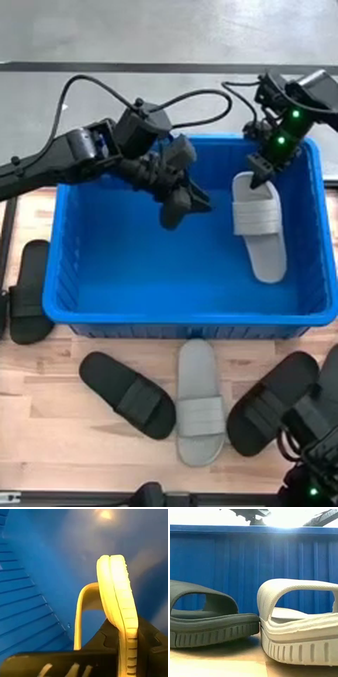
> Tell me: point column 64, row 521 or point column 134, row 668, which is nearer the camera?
Point column 134, row 668.
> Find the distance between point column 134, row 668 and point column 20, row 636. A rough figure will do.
~33 cm.
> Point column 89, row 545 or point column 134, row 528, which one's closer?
Point column 134, row 528.
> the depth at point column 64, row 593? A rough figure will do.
~40 cm.
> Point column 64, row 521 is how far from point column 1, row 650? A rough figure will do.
~29 cm.
